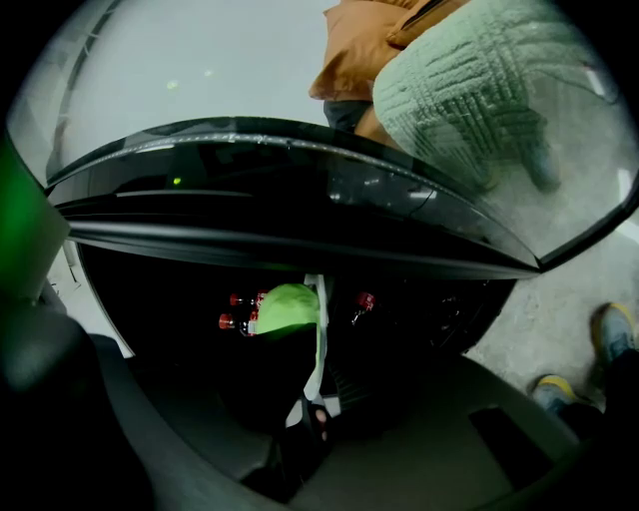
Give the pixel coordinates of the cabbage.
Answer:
[287, 306]

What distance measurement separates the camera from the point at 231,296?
11.94 inches
